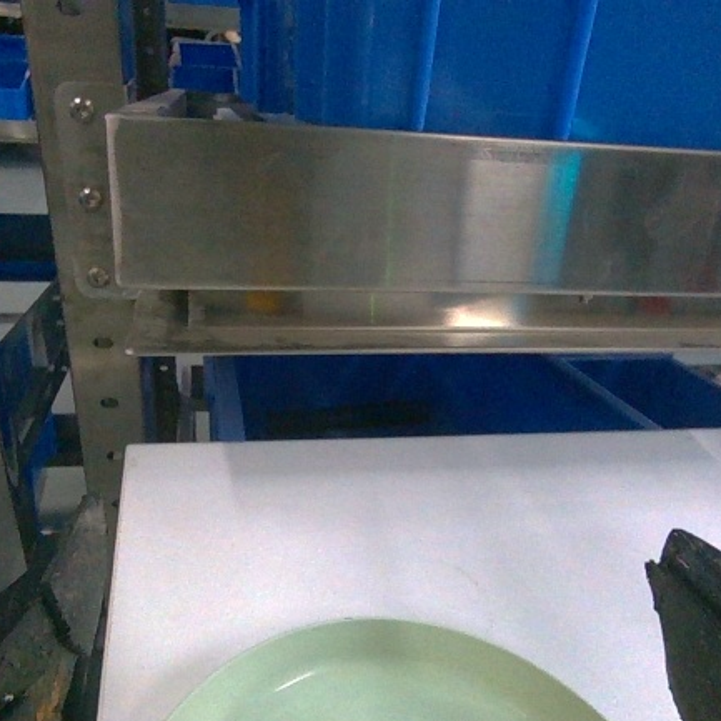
In the gripper's forward direction, the gap from the tips to the pale green plate measures 0.087 m.
The lateral and vertical move bringing the gripper in line with the pale green plate is 0.009 m to the left and 0.151 m down.
